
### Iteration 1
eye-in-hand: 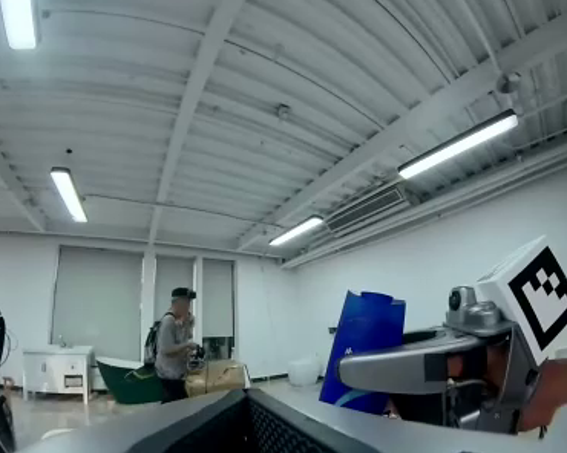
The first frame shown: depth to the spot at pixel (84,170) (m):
2.1
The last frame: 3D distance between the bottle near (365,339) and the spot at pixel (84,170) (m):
3.2

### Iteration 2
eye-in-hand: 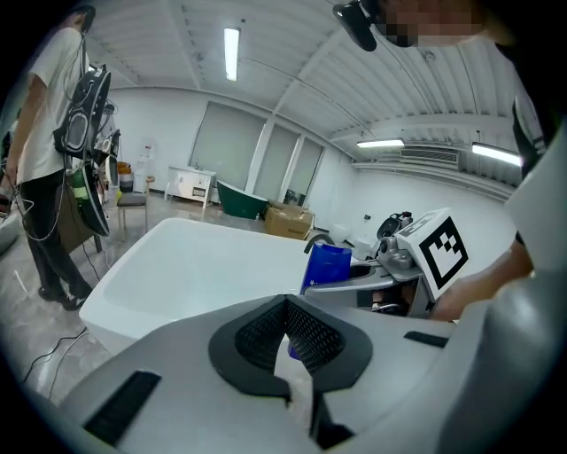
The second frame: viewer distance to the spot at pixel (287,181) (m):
3.8
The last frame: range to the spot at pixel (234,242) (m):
0.9
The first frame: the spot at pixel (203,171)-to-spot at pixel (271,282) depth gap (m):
2.5
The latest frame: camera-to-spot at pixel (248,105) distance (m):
2.7
